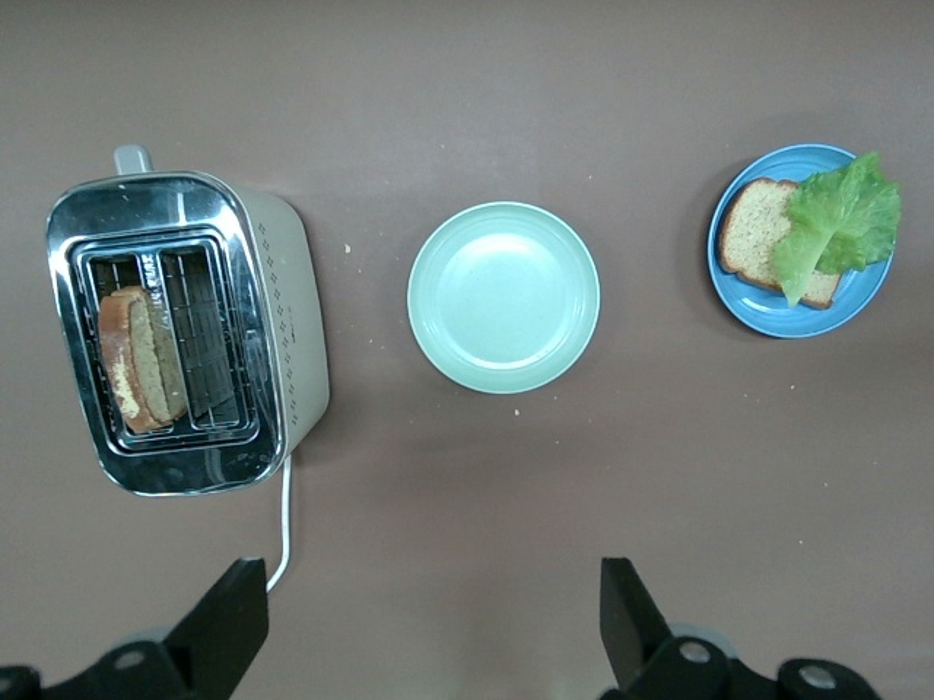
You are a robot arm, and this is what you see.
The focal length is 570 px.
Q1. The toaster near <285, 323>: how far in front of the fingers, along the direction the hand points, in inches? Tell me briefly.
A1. 12.1 inches or so.

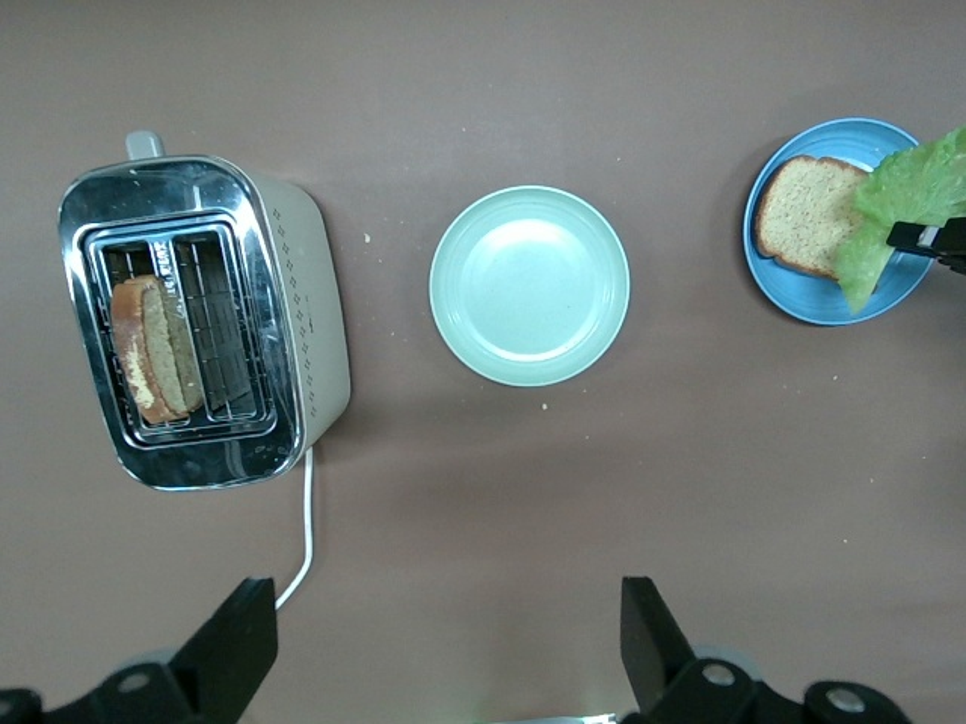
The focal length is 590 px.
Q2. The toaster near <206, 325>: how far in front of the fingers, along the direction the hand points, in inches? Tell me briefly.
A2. 11.9 inches or so.

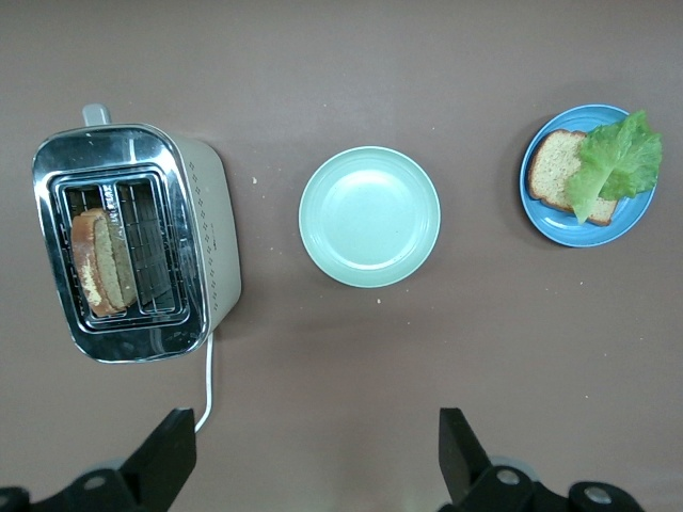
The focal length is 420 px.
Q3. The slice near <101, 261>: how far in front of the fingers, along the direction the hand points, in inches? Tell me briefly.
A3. 9.0 inches or so.

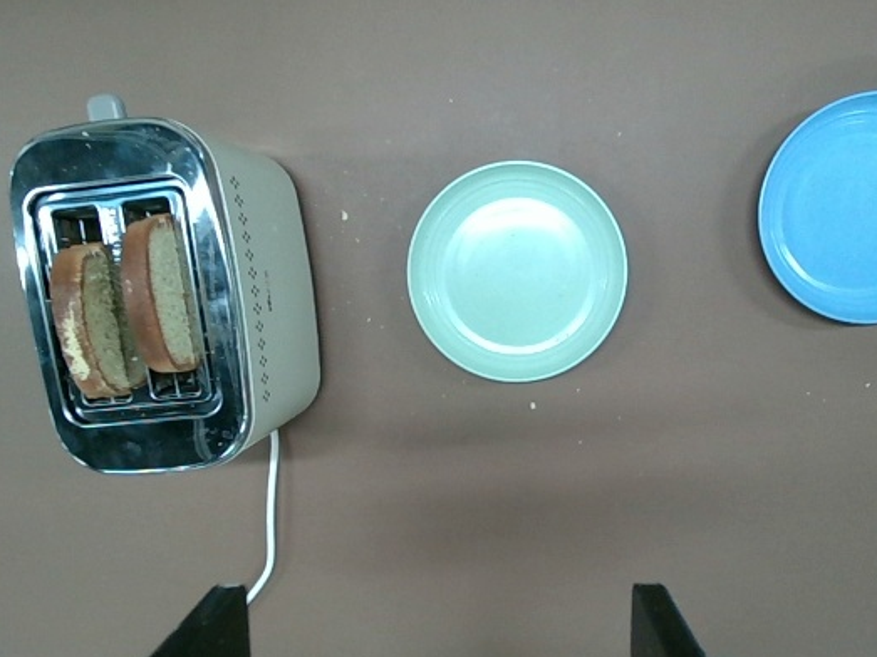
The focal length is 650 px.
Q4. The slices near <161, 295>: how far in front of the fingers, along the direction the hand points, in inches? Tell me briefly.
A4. 10.3 inches or so.

